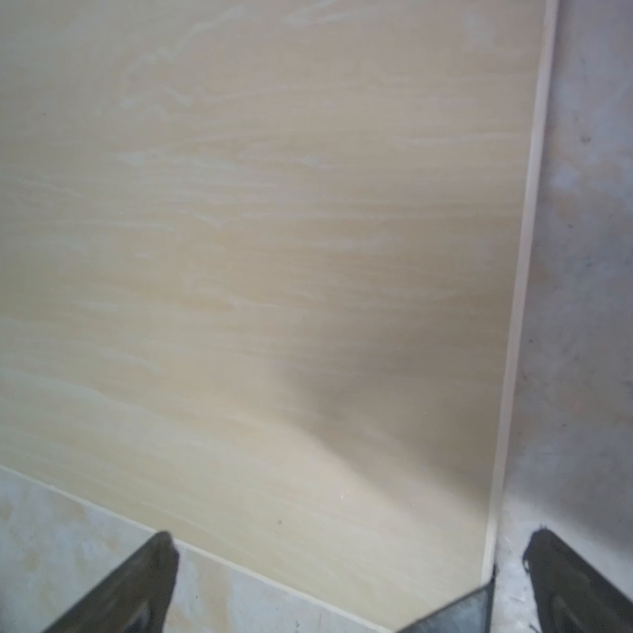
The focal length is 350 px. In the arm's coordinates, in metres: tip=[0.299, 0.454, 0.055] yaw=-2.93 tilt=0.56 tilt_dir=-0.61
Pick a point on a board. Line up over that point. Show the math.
Board: at (197, 212)
Where the gripper would land: (397, 476)
Gap right in the picture ≈ -0.089 m
Gap up in the picture ≈ 0.095 m
Picture right, in the arm's axes = (cos(yaw), sin(yaw)) = (cos(-2.93), sin(-2.93)) = (-0.978, -0.210)
Picture up, in the arm's axes = (-sin(yaw), cos(yaw)) = (0.210, -0.978)
Move = gap right · picture right + gap up · picture up = -0.089 · (-0.978, -0.210) + 0.095 · (0.210, -0.978) = (0.107, -0.074) m
Goal = tip + move = (0.299, 0.454) + (0.107, -0.074) = (0.406, 0.380) m
Length of the move = √(0.107² + (-0.074)²) = 0.130 m
Already lined up (within 0.02 m)? 0.130 ≥ 0.02, so no
